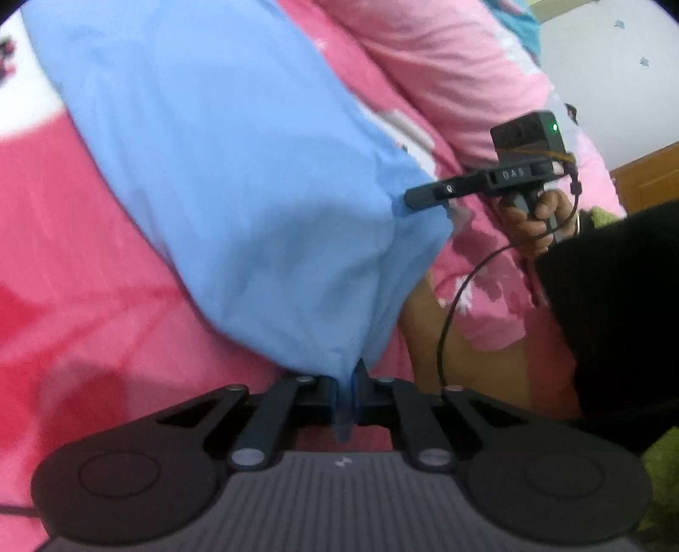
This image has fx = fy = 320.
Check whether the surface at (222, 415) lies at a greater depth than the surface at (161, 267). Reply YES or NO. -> NO
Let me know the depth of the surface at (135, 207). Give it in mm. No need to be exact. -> About 113mm
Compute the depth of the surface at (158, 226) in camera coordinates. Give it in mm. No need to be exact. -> About 117mm
